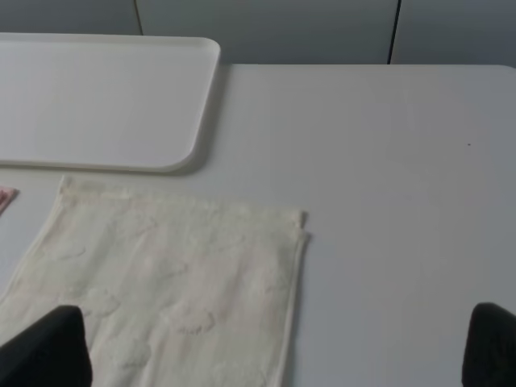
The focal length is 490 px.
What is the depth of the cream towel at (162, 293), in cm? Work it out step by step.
True size ≈ 24.9 cm
Edges: (14, 273), (291, 311)
Size in the image = √((291 - 14)² + (311 - 273)²) = 280 px
Depth = focal length × true size / size in the image = 490 × 24.9 / 280 = 43.6 cm
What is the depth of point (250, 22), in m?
0.723
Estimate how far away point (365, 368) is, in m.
0.380
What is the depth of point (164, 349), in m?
0.389
